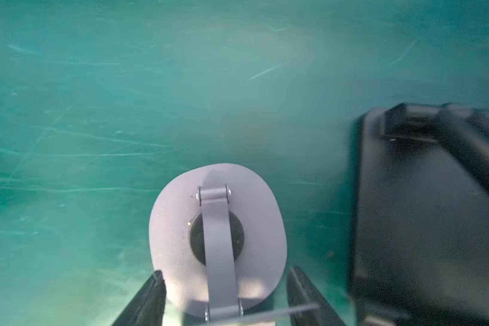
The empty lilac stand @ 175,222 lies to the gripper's left.
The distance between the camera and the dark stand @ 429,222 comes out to 116 mm.
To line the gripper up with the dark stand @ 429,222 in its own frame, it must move 7 mm up.
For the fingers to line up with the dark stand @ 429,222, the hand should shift 121 mm to the right.
